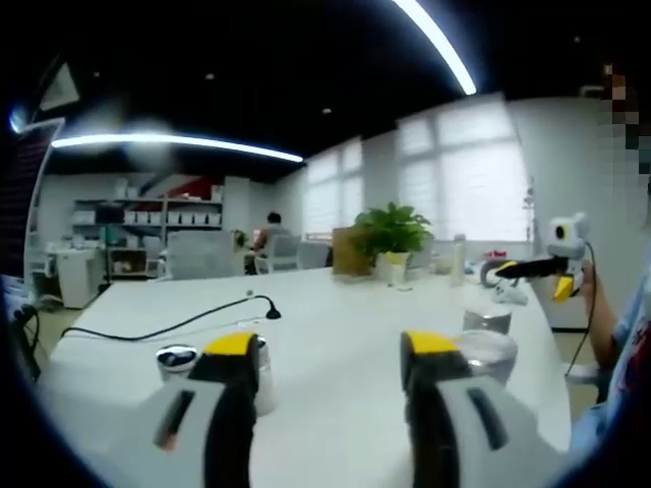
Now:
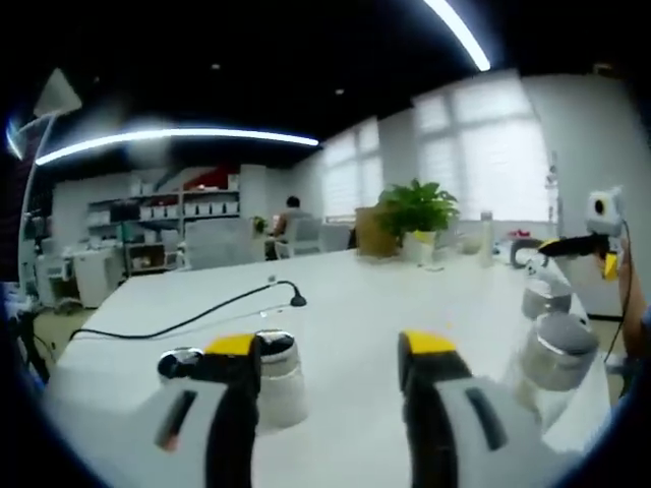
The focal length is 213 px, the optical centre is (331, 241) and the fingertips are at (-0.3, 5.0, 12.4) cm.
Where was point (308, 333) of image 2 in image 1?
[283, 342]
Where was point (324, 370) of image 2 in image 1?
[295, 373]
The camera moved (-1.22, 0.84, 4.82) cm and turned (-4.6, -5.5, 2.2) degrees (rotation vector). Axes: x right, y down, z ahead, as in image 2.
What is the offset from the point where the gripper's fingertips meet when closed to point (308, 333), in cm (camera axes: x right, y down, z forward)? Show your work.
Same point in image 1: (283, 342)
Lens distortion: too large to triangulate
Depth: about 33.1 cm
Right of the camera: about -3.8 cm
Down from the camera: about 15.5 cm
Offset = (right, down, depth) - fingertips = (-3.8, 15.5, 33.1) - (-0.3, 5.0, 12.4) = (-3.5, 10.5, 20.7) cm
Would closing now pinch that exact spot? no
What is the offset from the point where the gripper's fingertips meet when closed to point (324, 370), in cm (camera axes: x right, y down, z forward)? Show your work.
Same point in image 1: (295, 373)
Lens distortion: too large to triangulate
Depth: about 23.3 cm
Right of the camera: about -0.8 cm
Down from the camera: about 16.4 cm
Offset = (right, down, depth) - fingertips = (-0.8, 16.4, 23.3) - (-0.3, 5.0, 12.4) = (-0.5, 11.4, 10.9) cm
Would closing now pinch that exact spot? no
